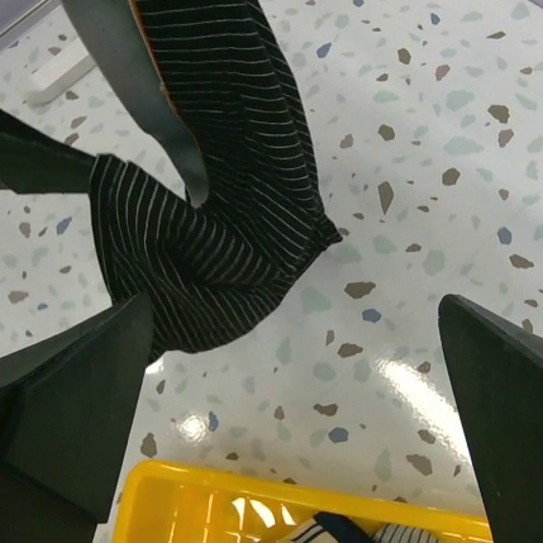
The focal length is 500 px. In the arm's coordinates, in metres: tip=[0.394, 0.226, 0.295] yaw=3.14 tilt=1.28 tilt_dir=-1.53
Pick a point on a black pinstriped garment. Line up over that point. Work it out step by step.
Black pinstriped garment: pixel (215, 265)
Going straight down, the gripper lands at: (354, 401)
Error right in the picture ≈ -0.048 m
Error up in the picture ≈ 0.040 m
Picture right, in the arm's axes = (cos(yaw), sin(yaw)) = (cos(3.14), sin(3.14)) = (-1.000, 0.002)
Picture up, in the arm's axes = (-sin(yaw), cos(yaw)) = (-0.002, -1.000)
Move = error right × picture right + error up × picture up = -0.048 × (-1.000, 0.002) + 0.040 × (-0.002, -1.000) = (0.048, -0.040) m
Target = tip + move = (0.394, 0.226) + (0.048, -0.040) = (0.442, 0.186) m
Distance to move = √(0.048² + (-0.040)²) = 0.062 m
Lined up before the move (within 0.02 m)? 0.062 ≥ 0.02, so no
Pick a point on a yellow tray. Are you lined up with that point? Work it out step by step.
Yellow tray: pixel (172, 504)
Going straight down, the gripper lands at: (354, 401)
Error right in the picture ≈ -0.147 m
Error up in the picture ≈ -0.076 m
Picture right, in the arm's axes = (cos(yaw), sin(yaw)) = (cos(3.14), sin(3.14)) = (-1.000, 0.002)
Picture up, in the arm's axes = (-sin(yaw), cos(yaw)) = (-0.002, -1.000)
Move = error right × picture right + error up × picture up = -0.147 × (-1.000, 0.002) + (-0.076) × (-0.002, -1.000) = (0.147, 0.076) m
Target = tip + move = (0.394, 0.226) + (0.147, 0.076) = (0.541, 0.302) m
Distance to move = √(0.147² + 0.076²) = 0.165 m
Lined up (within 0.02 m)? 0.165 ≥ 0.02, so no
